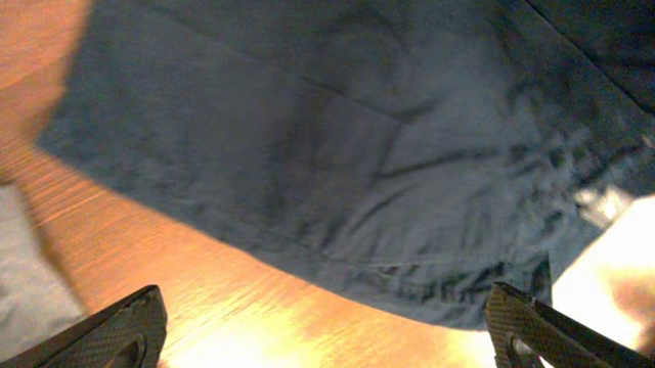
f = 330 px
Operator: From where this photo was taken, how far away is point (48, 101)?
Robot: 26.0 centimetres
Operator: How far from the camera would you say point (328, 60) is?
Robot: 28.4 centimetres
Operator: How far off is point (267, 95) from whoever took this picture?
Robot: 28.2 centimetres
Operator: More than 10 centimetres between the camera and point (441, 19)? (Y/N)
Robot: Y
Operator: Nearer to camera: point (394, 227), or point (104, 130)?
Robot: point (104, 130)
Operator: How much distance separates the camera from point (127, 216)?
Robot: 28.5 centimetres
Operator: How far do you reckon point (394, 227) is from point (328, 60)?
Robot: 16.5 centimetres
